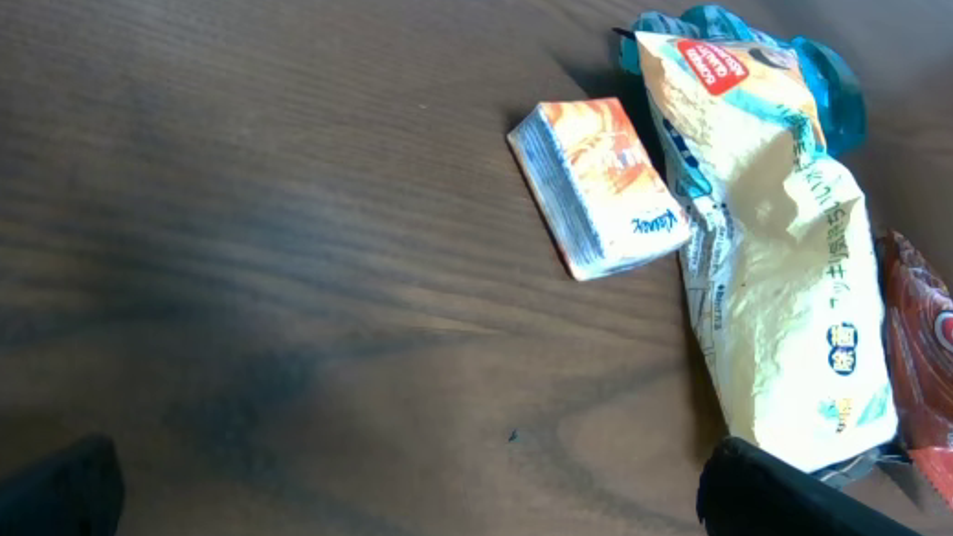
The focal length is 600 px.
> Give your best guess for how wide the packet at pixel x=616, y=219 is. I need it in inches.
2.0 inches
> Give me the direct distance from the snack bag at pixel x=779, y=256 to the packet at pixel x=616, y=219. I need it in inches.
2.8 inches
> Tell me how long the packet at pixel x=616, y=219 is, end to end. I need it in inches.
2.9 inches
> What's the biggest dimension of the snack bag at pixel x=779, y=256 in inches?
6.9 inches
